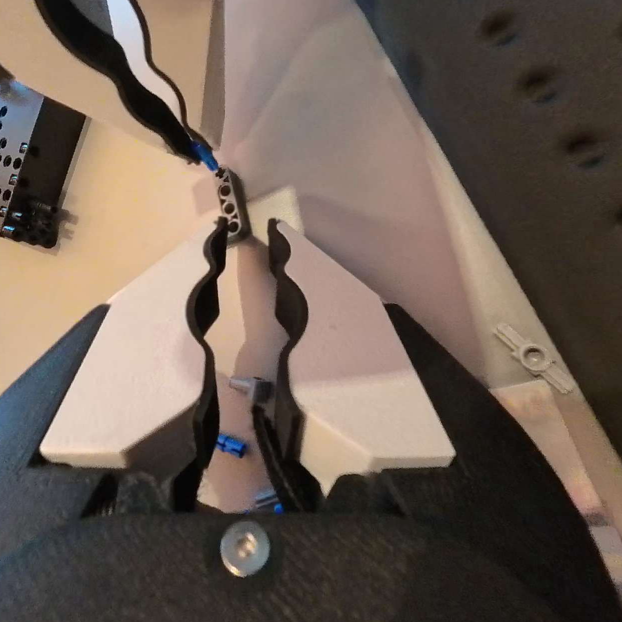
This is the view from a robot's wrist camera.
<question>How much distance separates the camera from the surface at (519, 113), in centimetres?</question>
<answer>11.8 cm</answer>
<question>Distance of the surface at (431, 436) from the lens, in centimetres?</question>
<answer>7.3 cm</answer>
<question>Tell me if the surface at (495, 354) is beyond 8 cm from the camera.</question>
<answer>Yes</answer>
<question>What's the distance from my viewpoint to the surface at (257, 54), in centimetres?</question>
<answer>16.3 cm</answer>
